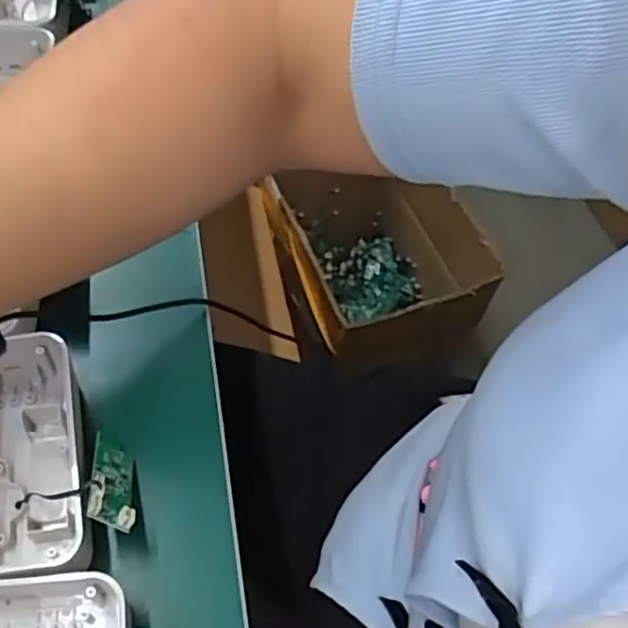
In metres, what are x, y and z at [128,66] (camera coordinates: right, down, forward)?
(-0.069, -0.086, 0.242)

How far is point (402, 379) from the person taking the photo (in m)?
0.628

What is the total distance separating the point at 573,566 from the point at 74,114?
0.246 metres

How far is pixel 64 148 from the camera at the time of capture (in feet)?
0.773

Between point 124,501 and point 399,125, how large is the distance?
0.207 m

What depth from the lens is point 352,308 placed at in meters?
1.148

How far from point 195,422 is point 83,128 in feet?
0.681

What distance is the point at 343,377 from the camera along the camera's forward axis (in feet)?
2.071

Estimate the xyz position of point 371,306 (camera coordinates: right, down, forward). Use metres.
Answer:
(0.080, 0.000, 1.150)

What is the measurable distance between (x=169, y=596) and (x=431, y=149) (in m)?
0.254

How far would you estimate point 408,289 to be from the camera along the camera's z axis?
1.166 m

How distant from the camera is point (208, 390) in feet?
1.314

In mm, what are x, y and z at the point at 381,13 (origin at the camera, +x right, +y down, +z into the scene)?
(18, -95, 241)

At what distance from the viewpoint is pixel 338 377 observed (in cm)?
63.1

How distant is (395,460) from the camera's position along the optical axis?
46.3cm

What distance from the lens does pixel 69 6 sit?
492 mm
